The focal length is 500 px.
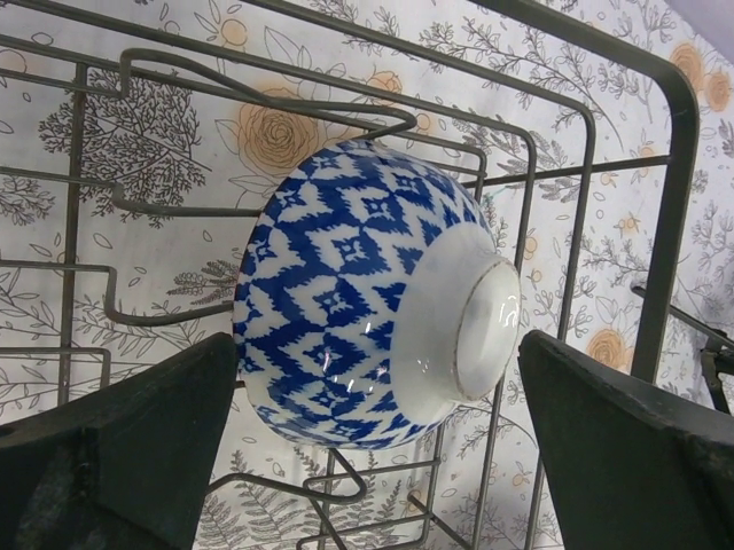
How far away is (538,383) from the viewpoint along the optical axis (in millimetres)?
131

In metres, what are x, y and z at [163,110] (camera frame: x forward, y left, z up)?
(0.201, 0.082, 0.066)

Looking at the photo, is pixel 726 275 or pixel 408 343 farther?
pixel 726 275

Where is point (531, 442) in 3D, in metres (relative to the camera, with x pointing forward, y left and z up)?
(0.317, -0.107, -0.109)

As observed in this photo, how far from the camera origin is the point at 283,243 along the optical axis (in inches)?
5.62

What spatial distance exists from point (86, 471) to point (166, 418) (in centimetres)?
2.8

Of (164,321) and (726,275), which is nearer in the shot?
(164,321)

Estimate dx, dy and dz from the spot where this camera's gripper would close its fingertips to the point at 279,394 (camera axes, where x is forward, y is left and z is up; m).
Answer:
(0.000, 0.029, -0.016)

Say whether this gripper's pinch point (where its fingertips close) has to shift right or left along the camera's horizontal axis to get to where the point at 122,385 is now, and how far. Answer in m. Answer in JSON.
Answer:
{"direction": "left", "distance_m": 0.053}

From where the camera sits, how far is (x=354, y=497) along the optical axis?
258 millimetres

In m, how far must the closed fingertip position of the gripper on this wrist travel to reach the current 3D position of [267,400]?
0.039

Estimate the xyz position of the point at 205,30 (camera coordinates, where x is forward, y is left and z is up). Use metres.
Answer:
(0.204, 0.066, 0.100)

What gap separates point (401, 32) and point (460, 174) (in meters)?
0.076

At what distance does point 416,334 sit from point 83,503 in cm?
8.9

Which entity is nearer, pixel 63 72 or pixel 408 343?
pixel 408 343

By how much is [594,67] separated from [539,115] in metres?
0.053

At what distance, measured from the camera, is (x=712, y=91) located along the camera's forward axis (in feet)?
1.145

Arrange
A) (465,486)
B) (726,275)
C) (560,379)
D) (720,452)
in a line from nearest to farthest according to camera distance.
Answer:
(720,452) → (560,379) → (465,486) → (726,275)

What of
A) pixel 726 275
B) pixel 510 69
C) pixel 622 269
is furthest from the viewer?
pixel 726 275

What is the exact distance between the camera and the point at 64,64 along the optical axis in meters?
0.185

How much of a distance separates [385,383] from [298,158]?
124mm

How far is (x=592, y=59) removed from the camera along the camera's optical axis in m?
0.295

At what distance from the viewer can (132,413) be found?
8.9 cm

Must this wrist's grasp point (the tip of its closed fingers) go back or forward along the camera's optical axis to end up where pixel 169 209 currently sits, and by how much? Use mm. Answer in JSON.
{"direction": "forward", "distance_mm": 55}

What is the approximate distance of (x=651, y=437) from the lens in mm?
75

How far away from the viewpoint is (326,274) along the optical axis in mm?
138

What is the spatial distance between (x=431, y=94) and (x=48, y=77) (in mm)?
166
